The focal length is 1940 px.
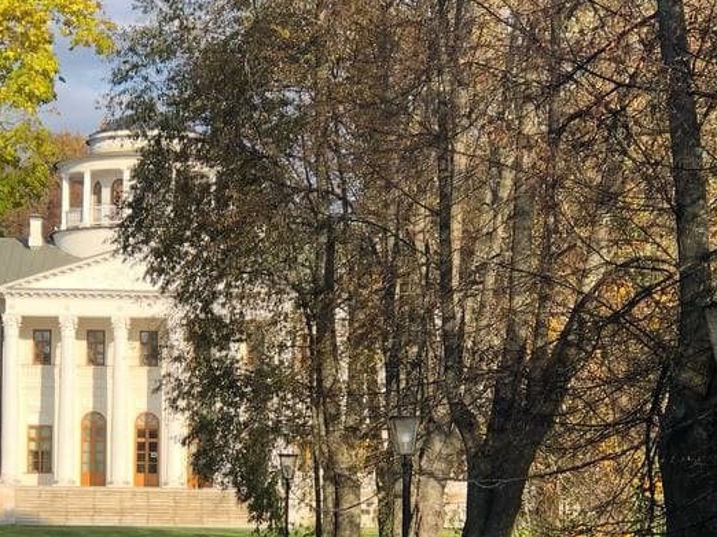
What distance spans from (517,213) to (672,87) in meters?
7.44

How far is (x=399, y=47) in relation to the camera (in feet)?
87.5

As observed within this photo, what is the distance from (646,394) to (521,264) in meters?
6.15

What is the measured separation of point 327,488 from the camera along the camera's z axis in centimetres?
3504

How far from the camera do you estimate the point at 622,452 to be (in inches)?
691

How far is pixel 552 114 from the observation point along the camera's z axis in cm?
2087

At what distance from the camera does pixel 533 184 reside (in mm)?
22325

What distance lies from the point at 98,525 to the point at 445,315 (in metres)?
49.8

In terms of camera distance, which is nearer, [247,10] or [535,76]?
[535,76]

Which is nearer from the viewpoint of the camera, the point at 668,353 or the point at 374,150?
the point at 668,353

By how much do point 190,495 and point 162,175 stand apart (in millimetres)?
45088

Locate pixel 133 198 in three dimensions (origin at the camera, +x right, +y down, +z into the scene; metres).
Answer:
(-4.06, -1.26, 35.31)

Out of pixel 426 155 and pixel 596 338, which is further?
pixel 426 155

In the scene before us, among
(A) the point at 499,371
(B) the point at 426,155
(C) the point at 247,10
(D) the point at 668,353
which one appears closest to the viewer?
(D) the point at 668,353

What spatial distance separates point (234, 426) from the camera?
35.1 metres

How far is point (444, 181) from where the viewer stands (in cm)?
2515

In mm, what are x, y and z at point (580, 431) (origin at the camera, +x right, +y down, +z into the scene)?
(2203, 1622, 19274)

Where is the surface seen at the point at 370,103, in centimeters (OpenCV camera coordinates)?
(15, -219, 2621)

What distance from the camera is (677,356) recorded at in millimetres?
16340

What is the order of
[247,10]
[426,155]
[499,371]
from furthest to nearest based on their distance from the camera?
[247,10] → [426,155] → [499,371]

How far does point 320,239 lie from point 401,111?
6.95 meters

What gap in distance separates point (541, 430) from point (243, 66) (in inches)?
424

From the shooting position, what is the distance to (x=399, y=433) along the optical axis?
80.8 feet
